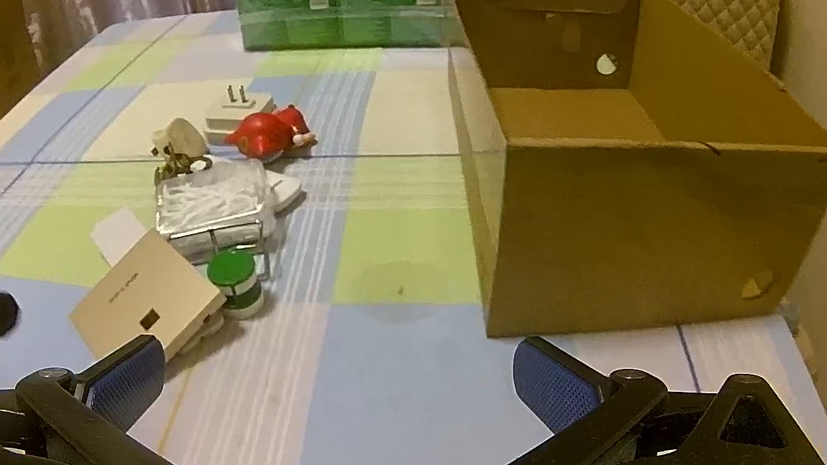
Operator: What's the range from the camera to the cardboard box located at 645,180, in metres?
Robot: about 0.224 m
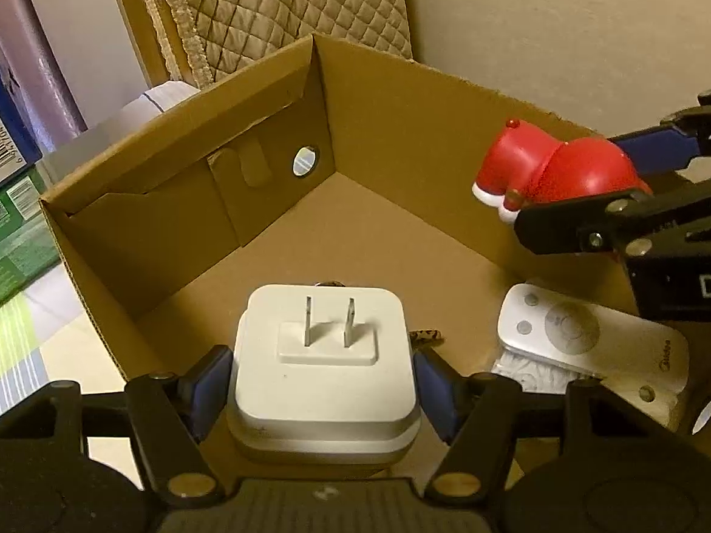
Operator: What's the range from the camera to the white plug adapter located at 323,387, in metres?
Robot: about 0.126 m
